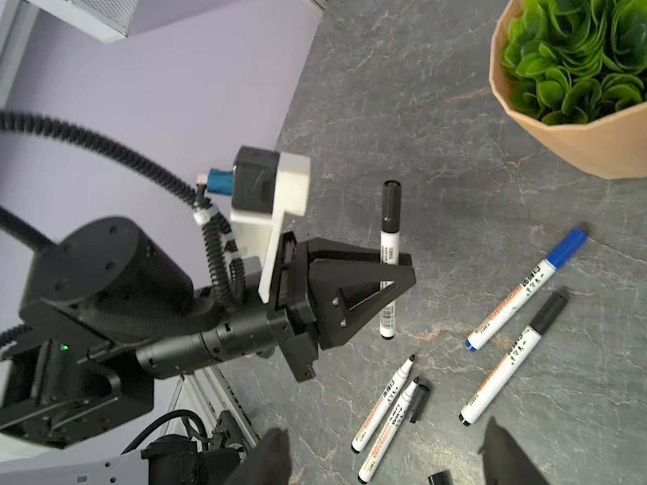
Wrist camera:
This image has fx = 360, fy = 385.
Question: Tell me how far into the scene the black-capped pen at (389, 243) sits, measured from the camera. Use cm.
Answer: Maybe 26.0cm.

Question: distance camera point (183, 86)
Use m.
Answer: The camera is 0.686m from point (183, 86).

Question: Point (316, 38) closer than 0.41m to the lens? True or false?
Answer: false

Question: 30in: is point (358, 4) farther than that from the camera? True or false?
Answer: false

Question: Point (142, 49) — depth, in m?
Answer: It's about 0.648m away.

